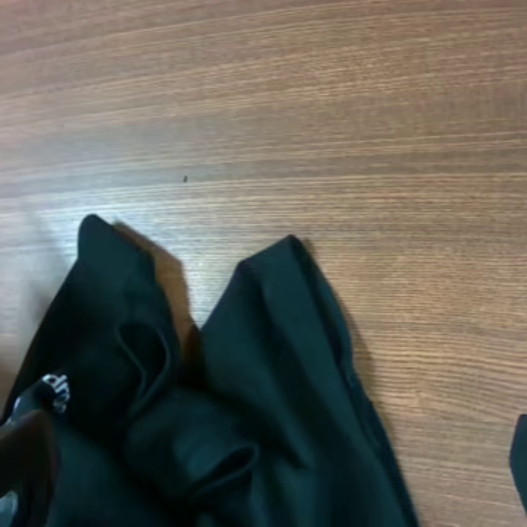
Prompt: Forward gap along the tool axis between gripper tips and the cloth near <234, 434>? (in millimetres)
Response: About 158 mm

Prompt: Determine if the cloth near <234, 434> is positioned left of the end effector. (yes/no)
Response: Yes

